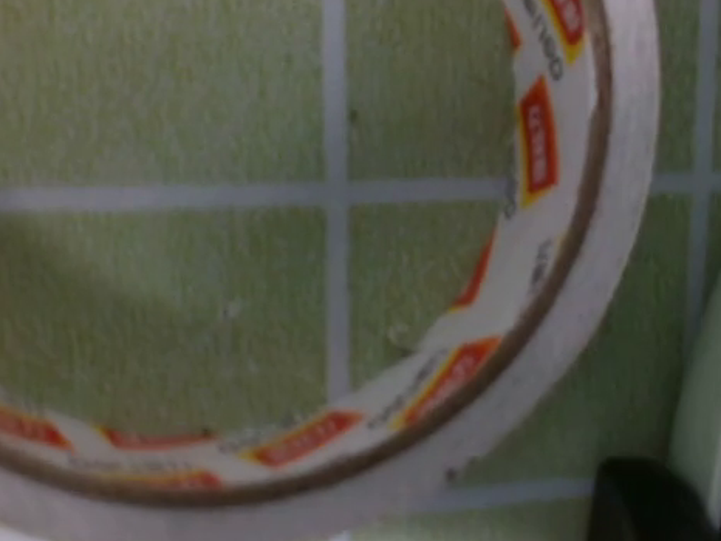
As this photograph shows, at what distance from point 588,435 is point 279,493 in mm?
48

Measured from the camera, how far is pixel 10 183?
0.327 ft

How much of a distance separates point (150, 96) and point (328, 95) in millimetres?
20

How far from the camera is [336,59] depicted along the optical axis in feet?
0.357

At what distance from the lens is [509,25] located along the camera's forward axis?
11.3 cm

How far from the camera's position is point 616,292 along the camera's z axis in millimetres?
121

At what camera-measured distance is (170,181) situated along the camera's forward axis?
10.5cm

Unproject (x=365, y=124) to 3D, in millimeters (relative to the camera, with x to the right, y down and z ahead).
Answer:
(1, -17, 110)

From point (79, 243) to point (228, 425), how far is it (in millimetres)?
27

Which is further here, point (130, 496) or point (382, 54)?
point (382, 54)

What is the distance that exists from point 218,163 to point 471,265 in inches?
1.30

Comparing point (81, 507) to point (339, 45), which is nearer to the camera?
point (81, 507)

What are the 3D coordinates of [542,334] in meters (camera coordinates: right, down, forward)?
(0.019, 0.007, 0.098)

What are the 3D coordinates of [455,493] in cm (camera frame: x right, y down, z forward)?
(1.2, 2.8, 11.8)

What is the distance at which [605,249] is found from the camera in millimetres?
100

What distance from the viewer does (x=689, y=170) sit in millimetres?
121

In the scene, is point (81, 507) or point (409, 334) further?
point (409, 334)

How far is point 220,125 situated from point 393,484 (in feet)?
0.145

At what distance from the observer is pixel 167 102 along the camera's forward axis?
0.341ft

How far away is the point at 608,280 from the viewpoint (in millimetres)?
100

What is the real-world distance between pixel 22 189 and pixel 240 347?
3.0cm
